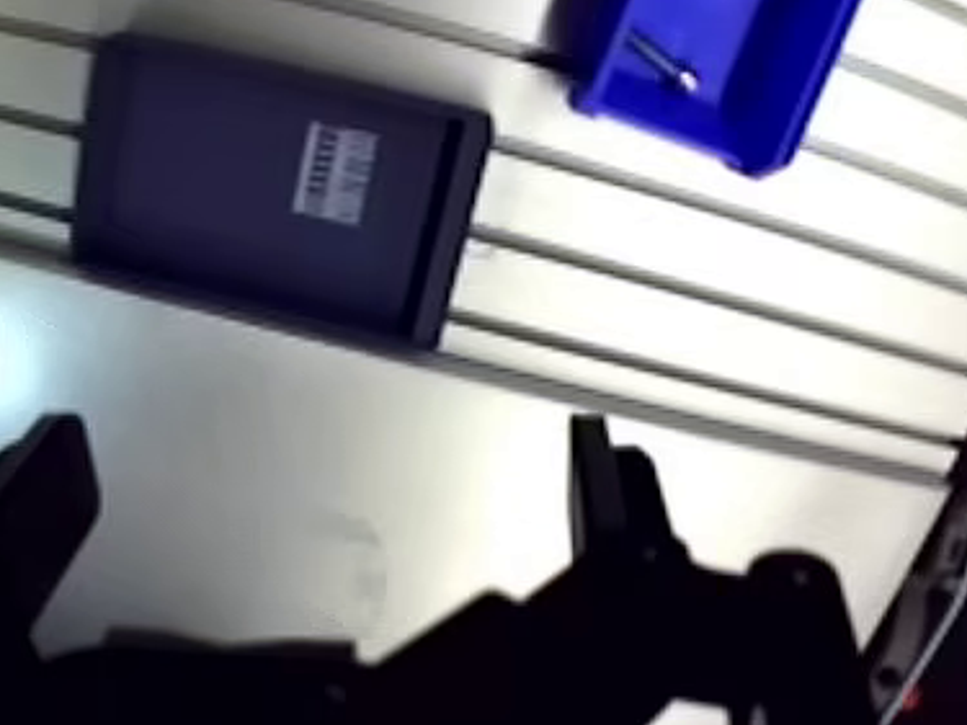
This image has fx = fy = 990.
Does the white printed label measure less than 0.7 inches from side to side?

No

